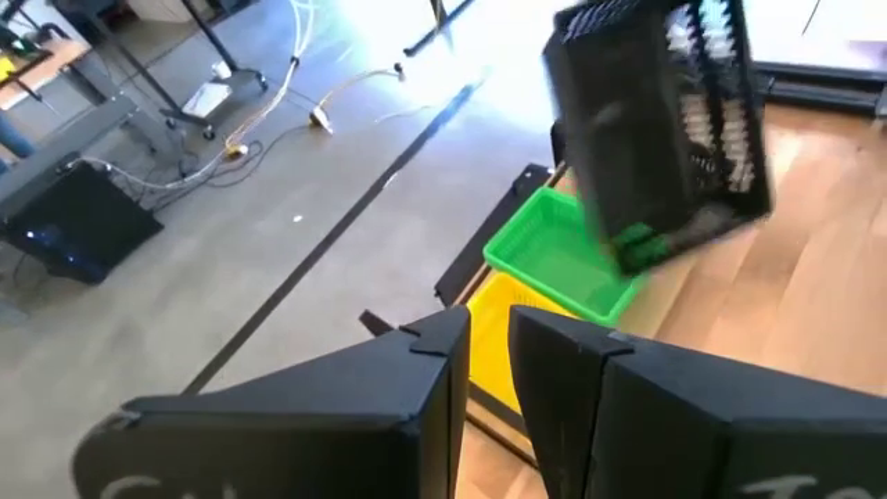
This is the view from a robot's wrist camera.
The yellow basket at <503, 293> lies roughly 38.9 centimeters from the fingertips.
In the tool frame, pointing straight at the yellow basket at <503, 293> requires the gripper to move down.
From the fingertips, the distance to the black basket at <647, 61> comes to 26.0 centimeters.
